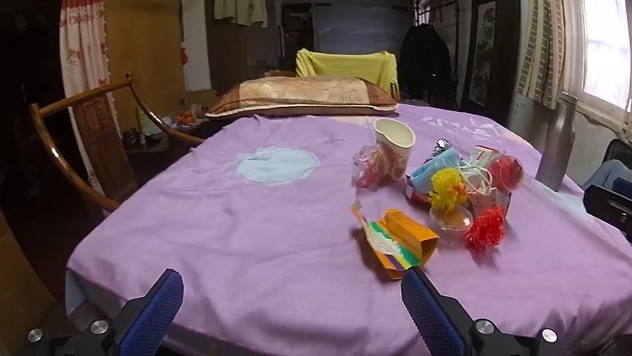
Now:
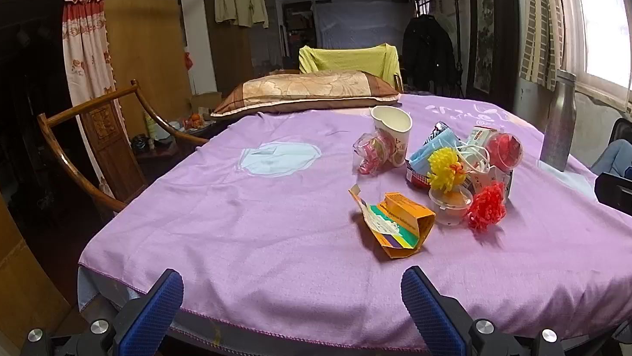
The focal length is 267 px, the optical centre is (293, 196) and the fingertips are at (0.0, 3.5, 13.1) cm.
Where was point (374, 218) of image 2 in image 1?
[375, 236]
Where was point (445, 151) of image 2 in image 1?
[449, 172]
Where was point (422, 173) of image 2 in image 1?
[423, 191]
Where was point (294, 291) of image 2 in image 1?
[296, 311]
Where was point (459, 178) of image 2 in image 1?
[460, 199]
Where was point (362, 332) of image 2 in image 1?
[363, 354]
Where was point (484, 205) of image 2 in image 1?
[485, 228]
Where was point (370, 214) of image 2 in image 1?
[371, 232]
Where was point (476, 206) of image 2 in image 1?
[476, 228]
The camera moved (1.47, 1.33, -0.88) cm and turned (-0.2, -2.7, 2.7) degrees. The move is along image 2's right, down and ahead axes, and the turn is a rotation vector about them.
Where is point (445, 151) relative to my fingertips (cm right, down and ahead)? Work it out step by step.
In image 1: (449, 172)
Lens distortion: noticeable, but triangulation still works here
Corrected for the turn = (449, 172) rotated by (0.2, 2.7, -2.7) degrees = (465, 162)
Disparity in x = 465 - 445 = 20 px
Pixels from centre = 465 - 293 = 172 px
Depth = (focal length * move right - pixels from centre * move ahead) / disparity = (267 * 1.47 - 172 * (-0.88)) / 20 = (392.49 - (-151.36)) / 20 = 543.85 / 20 = 27.2 cm
Right of the camera ~ 17.7 cm
Down from the camera ~ -5.2 cm
Offset = (right, down, depth) - fingertips = (17.7, -5.2, 27.2) - (0.0, 3.5, 13.1) = (17.7, -8.7, 14.1) cm
Is that point where the fingertips would close? no
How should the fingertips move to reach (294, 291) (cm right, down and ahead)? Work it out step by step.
In image 1: (296, 311)
Lens distortion: small
Corrected for the turn = (296, 311) rotated by (0.2, 2.7, -2.7) degrees = (314, 310)
Disparity in x = 314 - 294 = 20 px
Pixels from centre = 314 - 293 = 21 px
Depth = (focal length * move right - pixels from centre * move ahead) / disparity = (267 * 1.47 - 21 * (-0.88)) / 20 = (392.49 - (-18.48)) / 20 = 410.97 / 20 = 20.5 cm
Right of the camera ~ 0.1 cm
Down from the camera ~ 7.7 cm
Offset = (right, down, depth) - fingertips = (0.1, 7.7, 20.5) - (0.0, 3.5, 13.1) = (0.1, 4.2, 7.4) cm
Is that point where the fingertips would close? no
